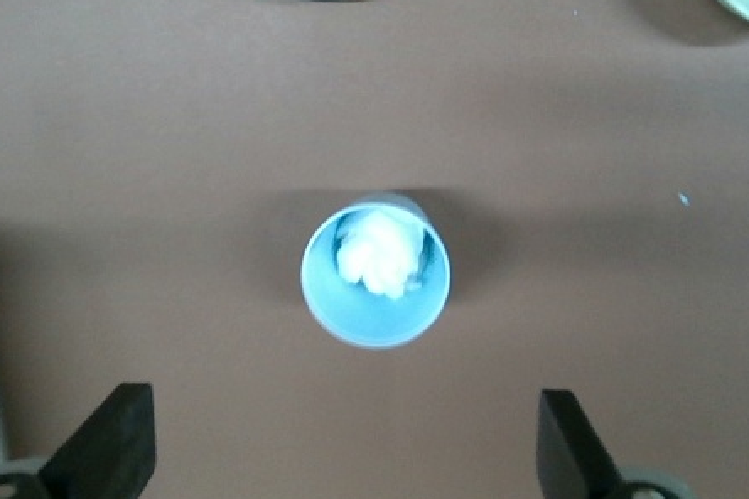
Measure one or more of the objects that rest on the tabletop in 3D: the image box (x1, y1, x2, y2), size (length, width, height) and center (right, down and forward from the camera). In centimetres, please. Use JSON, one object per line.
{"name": "light blue cup", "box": [300, 194, 450, 349], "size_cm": [7.8, 7.5, 7.4], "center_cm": [0.3, 0.8, 38.8]}

